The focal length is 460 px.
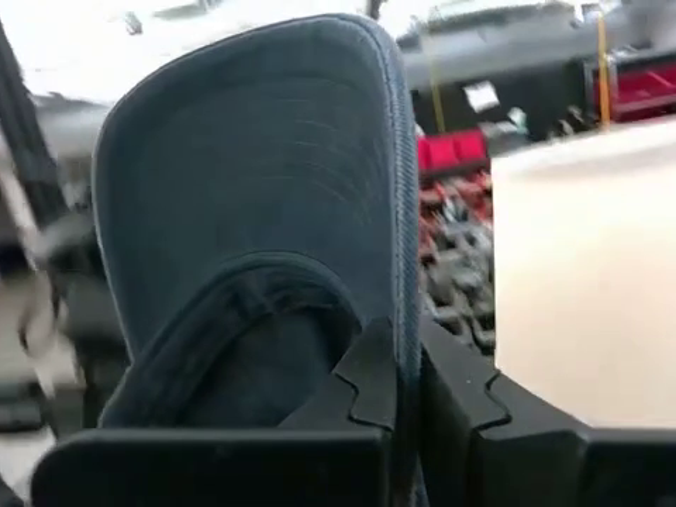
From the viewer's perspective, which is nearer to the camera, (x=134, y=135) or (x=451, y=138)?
(x=134, y=135)

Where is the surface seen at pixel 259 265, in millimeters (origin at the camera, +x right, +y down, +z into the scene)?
(-27, 4, 159)

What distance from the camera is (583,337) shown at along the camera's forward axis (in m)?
0.336

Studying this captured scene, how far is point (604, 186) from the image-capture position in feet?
0.988

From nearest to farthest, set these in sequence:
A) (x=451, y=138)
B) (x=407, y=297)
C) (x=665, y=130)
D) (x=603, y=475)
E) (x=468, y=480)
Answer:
(x=603, y=475) → (x=468, y=480) → (x=407, y=297) → (x=665, y=130) → (x=451, y=138)

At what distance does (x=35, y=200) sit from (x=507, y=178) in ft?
1.850

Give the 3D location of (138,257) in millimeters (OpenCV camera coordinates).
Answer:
(-72, 1, 167)

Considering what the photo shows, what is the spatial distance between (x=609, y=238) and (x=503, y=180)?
92 millimetres

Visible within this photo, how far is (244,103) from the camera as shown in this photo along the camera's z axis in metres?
0.149

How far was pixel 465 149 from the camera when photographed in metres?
2.155

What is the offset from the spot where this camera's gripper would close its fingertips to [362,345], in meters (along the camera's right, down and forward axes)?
(-0.009, -0.002, -0.023)

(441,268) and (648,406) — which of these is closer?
(648,406)

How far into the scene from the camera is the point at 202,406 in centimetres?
16.4

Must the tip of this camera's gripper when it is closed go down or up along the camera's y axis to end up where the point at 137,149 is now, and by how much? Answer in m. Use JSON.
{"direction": "up", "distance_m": 0.055}

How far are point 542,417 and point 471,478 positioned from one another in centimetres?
1.3

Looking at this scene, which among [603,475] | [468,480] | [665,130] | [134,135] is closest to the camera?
[603,475]

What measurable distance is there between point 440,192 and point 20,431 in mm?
2039

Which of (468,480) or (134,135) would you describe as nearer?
(468,480)

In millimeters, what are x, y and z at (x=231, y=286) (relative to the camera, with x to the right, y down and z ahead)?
(-37, 12, 162)

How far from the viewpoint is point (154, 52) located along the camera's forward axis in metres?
3.885

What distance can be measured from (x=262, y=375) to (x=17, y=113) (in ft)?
1.906

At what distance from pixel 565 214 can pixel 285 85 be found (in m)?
0.258

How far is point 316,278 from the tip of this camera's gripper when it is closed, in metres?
0.051

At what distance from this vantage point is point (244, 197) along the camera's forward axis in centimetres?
16.0

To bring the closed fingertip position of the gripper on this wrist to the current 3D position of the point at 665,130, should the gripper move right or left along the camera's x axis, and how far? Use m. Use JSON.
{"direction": "right", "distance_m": 0.191}

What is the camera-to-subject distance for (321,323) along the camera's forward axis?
0.156 meters

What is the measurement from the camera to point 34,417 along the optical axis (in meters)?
0.336
